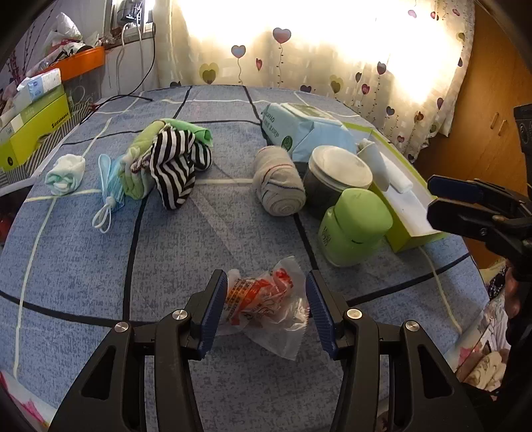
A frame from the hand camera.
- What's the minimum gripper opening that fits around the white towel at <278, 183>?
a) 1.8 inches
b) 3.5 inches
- a
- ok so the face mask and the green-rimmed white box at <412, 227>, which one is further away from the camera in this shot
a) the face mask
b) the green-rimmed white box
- b
